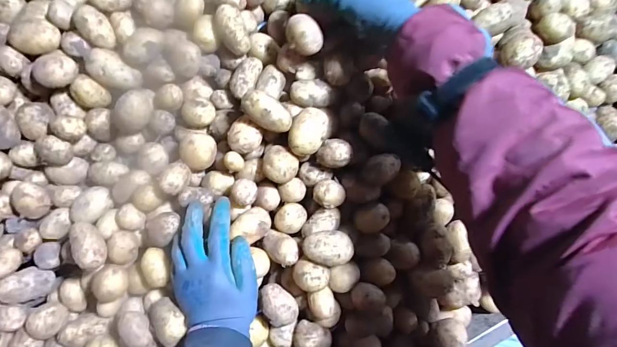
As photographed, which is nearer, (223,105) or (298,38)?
(298,38)

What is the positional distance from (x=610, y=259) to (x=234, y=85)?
404 millimetres

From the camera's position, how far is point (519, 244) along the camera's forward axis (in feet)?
0.82

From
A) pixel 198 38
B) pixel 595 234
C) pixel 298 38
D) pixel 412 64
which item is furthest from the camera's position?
pixel 198 38

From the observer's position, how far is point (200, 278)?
1.275ft

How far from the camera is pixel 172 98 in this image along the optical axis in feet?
1.47

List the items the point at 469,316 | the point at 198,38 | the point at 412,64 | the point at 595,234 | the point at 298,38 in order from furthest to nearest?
the point at 469,316, the point at 198,38, the point at 298,38, the point at 412,64, the point at 595,234

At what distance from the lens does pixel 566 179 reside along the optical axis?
0.24 m

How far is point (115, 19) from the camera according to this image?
438mm

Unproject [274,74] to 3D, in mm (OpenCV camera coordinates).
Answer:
(-46, -133, 447)

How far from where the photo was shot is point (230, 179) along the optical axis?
465 mm

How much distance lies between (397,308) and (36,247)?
50.6cm

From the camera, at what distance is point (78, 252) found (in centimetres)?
39.6

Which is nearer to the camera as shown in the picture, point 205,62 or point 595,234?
point 595,234

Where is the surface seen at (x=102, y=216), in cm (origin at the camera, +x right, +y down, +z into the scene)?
(-28.0, 5.8, 45.3)

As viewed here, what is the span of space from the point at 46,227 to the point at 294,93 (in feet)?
1.24

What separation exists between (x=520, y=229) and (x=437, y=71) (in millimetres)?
153

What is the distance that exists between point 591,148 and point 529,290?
11.0 centimetres

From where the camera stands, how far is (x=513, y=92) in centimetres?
27.4

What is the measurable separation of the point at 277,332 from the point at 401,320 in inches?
7.05

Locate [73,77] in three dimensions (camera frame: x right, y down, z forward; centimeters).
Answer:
(-29.6, -12.1, 42.0)

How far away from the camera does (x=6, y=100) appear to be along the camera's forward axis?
432 mm

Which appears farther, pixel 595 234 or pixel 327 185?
pixel 327 185
